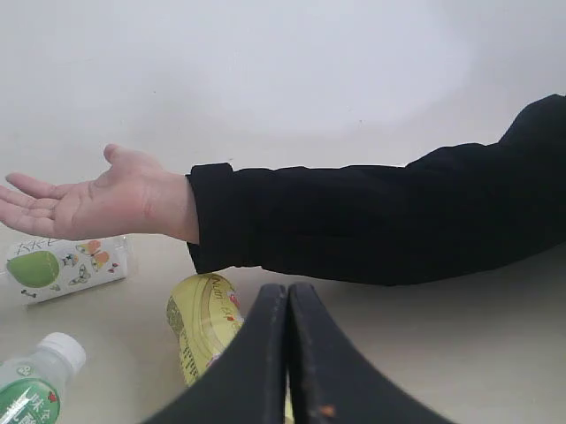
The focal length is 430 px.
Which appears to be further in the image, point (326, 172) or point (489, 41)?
point (489, 41)

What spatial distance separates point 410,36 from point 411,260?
38.2 cm

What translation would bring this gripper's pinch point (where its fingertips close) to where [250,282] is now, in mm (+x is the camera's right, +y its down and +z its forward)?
(-36, 63, 361)

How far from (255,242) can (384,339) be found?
0.498 feet

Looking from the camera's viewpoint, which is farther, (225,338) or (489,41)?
(489,41)

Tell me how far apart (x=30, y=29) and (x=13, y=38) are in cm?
2.9

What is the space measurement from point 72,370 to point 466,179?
1.156ft

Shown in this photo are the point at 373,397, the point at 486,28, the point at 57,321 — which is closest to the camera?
the point at 373,397

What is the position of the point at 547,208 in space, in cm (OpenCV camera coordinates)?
(20.1, 1.1, 33.2)

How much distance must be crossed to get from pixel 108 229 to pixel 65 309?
20.8 centimetres

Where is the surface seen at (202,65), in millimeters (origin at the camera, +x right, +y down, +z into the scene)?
(-114, -184, 624)

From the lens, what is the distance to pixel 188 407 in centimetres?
6.5

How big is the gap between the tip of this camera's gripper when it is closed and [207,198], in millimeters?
219

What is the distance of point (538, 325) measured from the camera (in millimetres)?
381

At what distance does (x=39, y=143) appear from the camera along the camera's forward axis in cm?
68.6

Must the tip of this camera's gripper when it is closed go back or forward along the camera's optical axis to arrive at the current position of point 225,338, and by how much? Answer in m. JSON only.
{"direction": "forward", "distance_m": 0.200}

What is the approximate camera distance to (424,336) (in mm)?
384

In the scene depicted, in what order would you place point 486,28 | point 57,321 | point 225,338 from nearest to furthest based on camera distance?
point 225,338, point 57,321, point 486,28

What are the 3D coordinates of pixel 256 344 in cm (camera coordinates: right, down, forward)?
(-0.5, 2.9, 8.5)

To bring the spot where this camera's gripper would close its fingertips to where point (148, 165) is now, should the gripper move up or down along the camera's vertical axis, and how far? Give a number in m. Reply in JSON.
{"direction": "up", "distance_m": 0.057}

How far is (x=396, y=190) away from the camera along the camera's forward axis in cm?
33.6

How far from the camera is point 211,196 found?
33.1 centimetres

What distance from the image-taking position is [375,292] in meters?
0.442

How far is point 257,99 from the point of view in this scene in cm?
64.9

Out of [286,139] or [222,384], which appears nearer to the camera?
[222,384]

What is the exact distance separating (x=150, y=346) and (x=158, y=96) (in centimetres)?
37.6

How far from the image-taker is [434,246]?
339 mm
